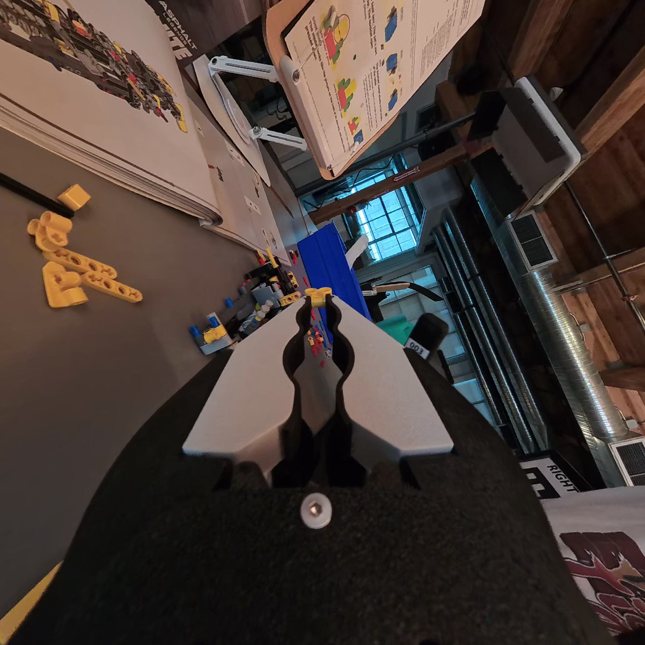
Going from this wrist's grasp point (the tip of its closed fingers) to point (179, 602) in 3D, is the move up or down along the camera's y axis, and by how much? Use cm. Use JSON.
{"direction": "down", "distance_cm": 5.5}

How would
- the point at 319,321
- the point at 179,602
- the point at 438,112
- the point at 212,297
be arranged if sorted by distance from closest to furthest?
the point at 179,602 < the point at 212,297 < the point at 319,321 < the point at 438,112

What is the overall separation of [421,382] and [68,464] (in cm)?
14.1

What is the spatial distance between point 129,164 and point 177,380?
15.2cm

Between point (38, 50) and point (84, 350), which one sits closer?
point (84, 350)

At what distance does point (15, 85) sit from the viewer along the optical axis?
137 millimetres

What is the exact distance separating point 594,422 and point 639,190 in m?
2.443

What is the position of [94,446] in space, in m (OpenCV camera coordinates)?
(-0.101, 0.055, 0.120)

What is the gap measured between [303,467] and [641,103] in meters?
3.858

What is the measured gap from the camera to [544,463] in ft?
2.398

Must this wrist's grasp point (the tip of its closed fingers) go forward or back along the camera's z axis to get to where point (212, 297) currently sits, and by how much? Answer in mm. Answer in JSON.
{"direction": "forward", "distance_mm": 92}

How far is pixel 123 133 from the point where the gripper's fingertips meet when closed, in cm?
18.8

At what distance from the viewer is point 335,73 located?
16.76 inches

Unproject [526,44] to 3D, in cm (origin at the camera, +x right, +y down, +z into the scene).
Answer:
(212.5, -289.8, 281.8)

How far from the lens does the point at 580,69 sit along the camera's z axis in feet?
8.881

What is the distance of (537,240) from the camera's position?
3.202 metres

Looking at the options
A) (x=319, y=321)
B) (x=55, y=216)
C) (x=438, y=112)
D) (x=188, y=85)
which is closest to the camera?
(x=55, y=216)

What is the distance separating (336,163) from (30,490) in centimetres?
64.1

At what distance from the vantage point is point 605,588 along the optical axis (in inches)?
8.02

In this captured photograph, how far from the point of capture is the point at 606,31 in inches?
93.65

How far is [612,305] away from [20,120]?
15.990 ft

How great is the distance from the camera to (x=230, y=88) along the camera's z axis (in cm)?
322.0

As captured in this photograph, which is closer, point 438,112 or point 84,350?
point 84,350

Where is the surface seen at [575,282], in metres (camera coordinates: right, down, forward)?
(2.961, -0.474, 3.165)

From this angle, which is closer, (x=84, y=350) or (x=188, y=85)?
(x=84, y=350)

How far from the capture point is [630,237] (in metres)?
2.785

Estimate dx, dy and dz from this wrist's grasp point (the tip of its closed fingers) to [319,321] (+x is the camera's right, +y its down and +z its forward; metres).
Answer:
(-0.006, 0.013, 0.463)
